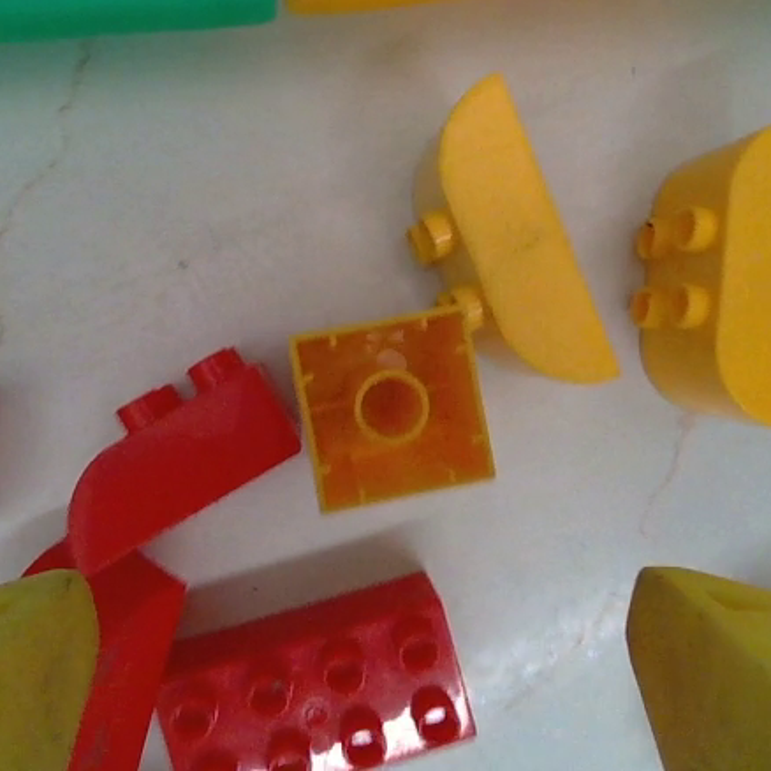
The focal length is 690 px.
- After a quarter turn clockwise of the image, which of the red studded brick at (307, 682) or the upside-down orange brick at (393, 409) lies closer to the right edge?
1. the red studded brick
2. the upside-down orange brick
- 2
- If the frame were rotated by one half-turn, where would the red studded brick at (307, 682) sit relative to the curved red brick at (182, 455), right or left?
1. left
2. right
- 1
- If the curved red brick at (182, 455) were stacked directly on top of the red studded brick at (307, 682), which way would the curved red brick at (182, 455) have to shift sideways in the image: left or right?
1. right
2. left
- 1
